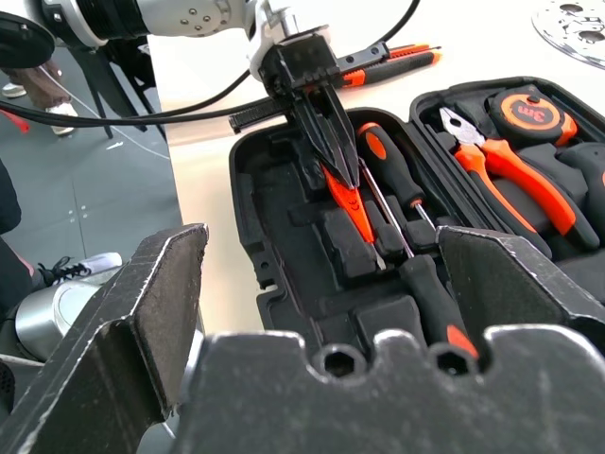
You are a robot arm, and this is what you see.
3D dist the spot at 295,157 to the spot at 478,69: 23.8 centimeters
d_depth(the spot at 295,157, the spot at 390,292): 6.5 centimeters
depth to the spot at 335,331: 20.5 centimeters
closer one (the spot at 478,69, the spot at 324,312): the spot at 324,312
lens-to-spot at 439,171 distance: 25.8 centimeters
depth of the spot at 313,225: 25.9 centimeters
